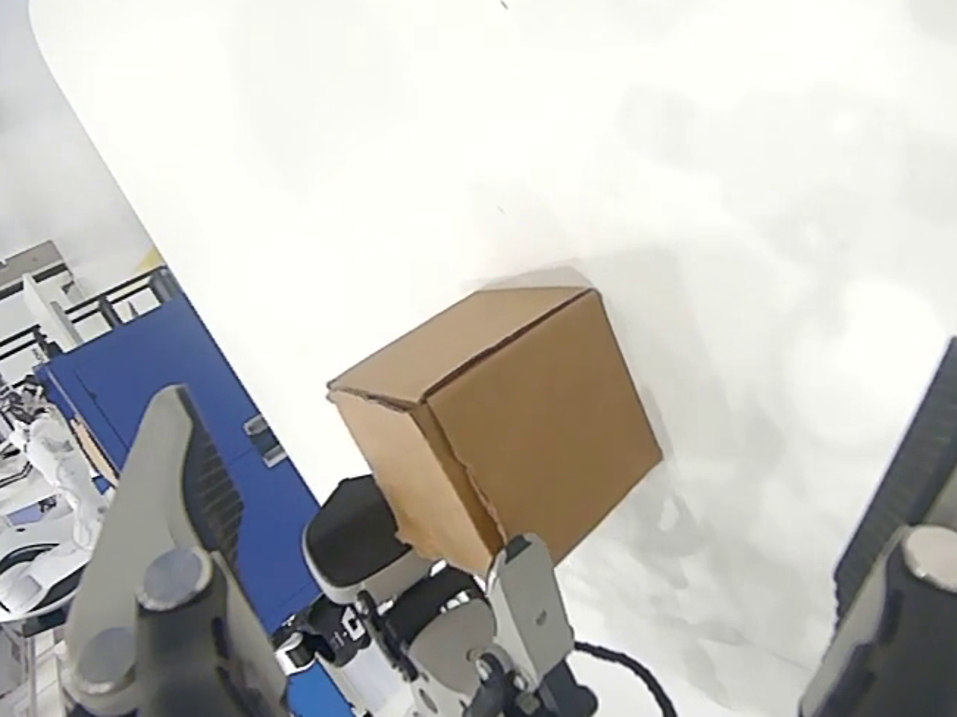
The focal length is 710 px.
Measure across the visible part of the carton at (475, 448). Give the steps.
Physical size ~ 10.4 cm
Edges: (386, 496), (627, 367)
Apparent size = sqrt((627 - 386)**2 + (496 - 367)**2) = 273 px
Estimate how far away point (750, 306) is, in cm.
21.3
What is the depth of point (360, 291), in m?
0.395
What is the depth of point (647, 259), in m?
0.233
